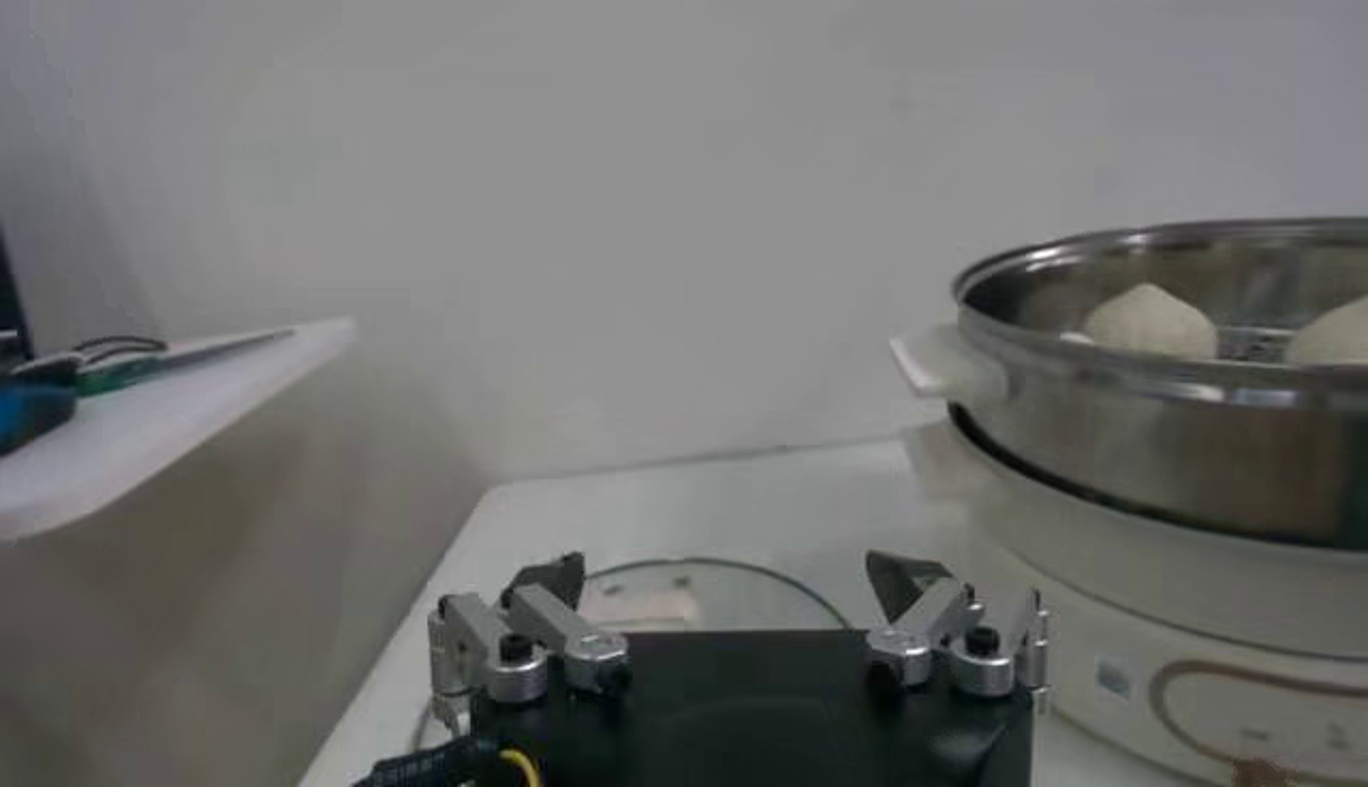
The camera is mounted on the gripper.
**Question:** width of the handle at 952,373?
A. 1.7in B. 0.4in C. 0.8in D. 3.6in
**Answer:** A. 1.7in

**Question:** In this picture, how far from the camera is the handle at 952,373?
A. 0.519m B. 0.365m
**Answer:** B. 0.365m

